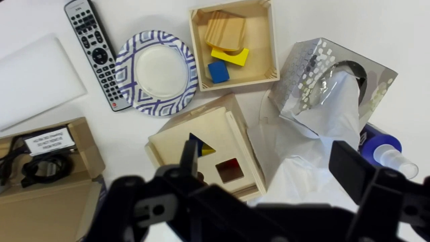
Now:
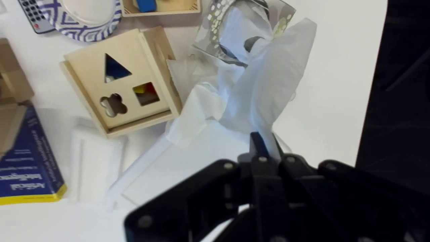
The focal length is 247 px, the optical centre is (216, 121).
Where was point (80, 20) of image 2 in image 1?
[153, 95]
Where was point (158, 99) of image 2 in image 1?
[242, 175]
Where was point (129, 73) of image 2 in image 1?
[213, 150]
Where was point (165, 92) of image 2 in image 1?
[252, 169]
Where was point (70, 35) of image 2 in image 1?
[146, 111]
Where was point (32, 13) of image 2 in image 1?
[111, 93]
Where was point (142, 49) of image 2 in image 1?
[228, 126]
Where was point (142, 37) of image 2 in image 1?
[230, 116]
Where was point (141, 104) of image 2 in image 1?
[224, 181]
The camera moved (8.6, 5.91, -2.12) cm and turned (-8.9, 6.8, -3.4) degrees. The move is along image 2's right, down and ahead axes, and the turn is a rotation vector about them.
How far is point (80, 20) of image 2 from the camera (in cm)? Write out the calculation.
Match in image 1: (153, 95)
Lens distortion: small
Without the rotation = (153, 95) rotated by (8.9, -6.8, 3.4) degrees = (121, 48)
Parallax in x = 121 - 80 = 41 px
Pixels from centre = 121 - 216 = -95 px
Depth = (focal length * move right - pixels from centre * move ahead) / parallax = (247 * 8.6 - (-95) * (-2.12)) / 41 = (2124.2 - 201.4) / 41 = 1922.8 / 41 = 46.9 cm
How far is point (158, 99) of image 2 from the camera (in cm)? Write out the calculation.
Match in image 1: (242, 175)
Lens distortion: small
Without the rotation = (242, 175) rotated by (8.9, -6.8, 3.4) degrees = (210, 136)
Parallax in x = 210 - 158 = 52 px
Pixels from centre = 210 - 216 = -6 px
Depth = (focal length * move right - pixels from centre * move ahead) / parallax = (247 * 8.6 - (-6) * (-2.12)) / 52 = (2124.2 - 12.72) / 52 = 2111.48 / 52 = 40.6 cm
